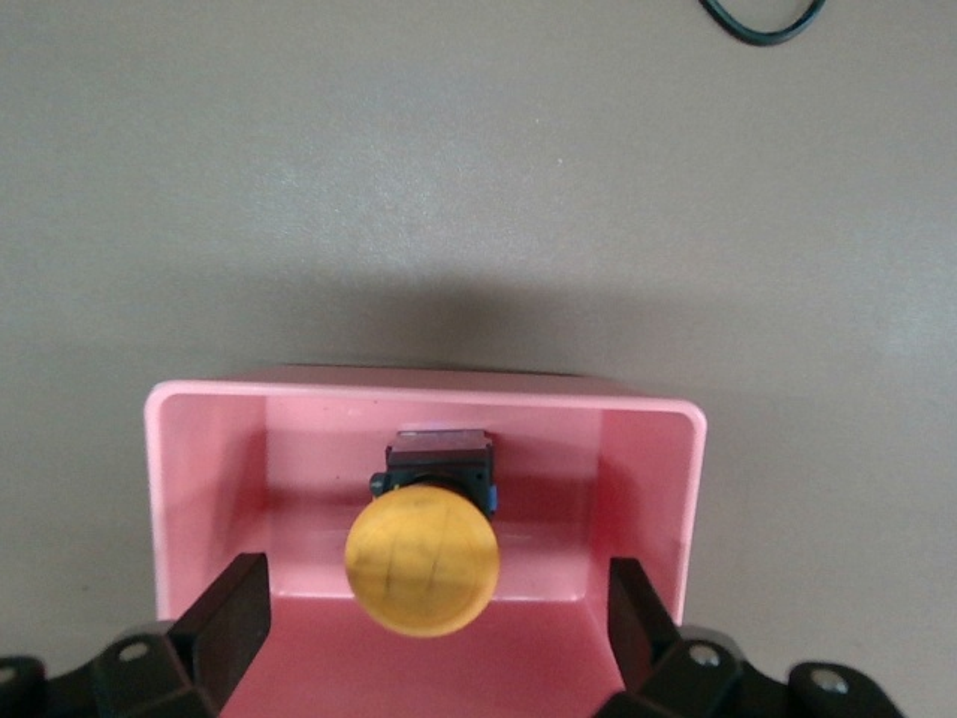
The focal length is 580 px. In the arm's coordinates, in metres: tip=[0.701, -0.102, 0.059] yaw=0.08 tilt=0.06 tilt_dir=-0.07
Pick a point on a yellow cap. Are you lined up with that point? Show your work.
Yellow cap: at (422, 561)
Going straight down, the gripper lands at: (444, 572)
Error right in the image ≈ -0.005 m
Error up in the image ≈ 0.015 m
Image right, in the arm's axes = (cos(yaw), sin(yaw)) = (cos(0.08), sin(0.08)) = (0.997, 0.080)
Image up, in the arm's axes = (-sin(yaw), cos(yaw)) = (-0.080, 0.997)
Move = error right · image right + error up · image up = -0.005 · (0.997, 0.080) + 0.015 · (-0.080, 0.997) = (-0.006, 0.015) m
Goal = tip + move = (0.701, -0.102) + (-0.006, 0.015) = (0.695, -0.087) m
Length of the move = √((-0.006)² + 0.015²) = 0.016 m
Lined up (within 0.02 m)? 0.016 < 0.02, so yes
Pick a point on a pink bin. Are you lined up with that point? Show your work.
Pink bin: at (428, 391)
Going straight down, the gripper lands at: (444, 572)
Error right in the image ≈ -0.003 m
Error up in the image ≈ 0.053 m
Image right, in the arm's axes = (cos(yaw), sin(yaw)) = (cos(0.08), sin(0.08)) = (0.997, 0.080)
Image up, in the arm's axes = (-sin(yaw), cos(yaw)) = (-0.080, 0.997)
Move = error right · image right + error up · image up = -0.003 · (0.997, 0.080) + 0.053 · (-0.080, 0.997) = (-0.007, 0.053) m
Goal = tip + move = (0.701, -0.102) + (-0.007, 0.053) = (0.694, -0.049) m
Length of the move = √((-0.007)² + 0.053²) = 0.053 m
Lined up (within 0.02 m)? 0.053 ≥ 0.02, so no
